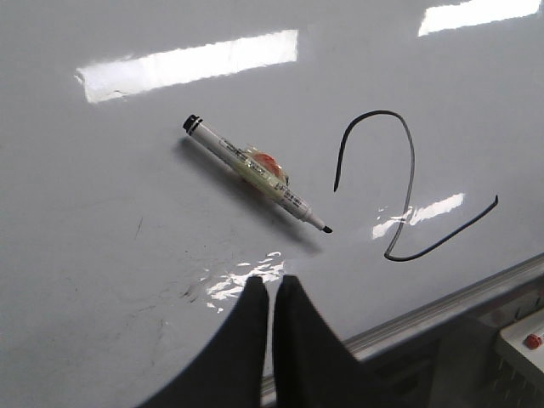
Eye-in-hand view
Relative to the camera, the whiteboard at column 102, row 255 sits at a depth of 279 millimetres.
Between point column 170, row 376 and point column 341, row 55, the one that comes first in depth is point column 170, row 376.
Comparing point column 435, row 53 with point column 159, row 238, the nearer to the camera is point column 159, row 238.
From the whiteboard at column 102, row 255 to point column 126, row 244 it is 16 millimetres.
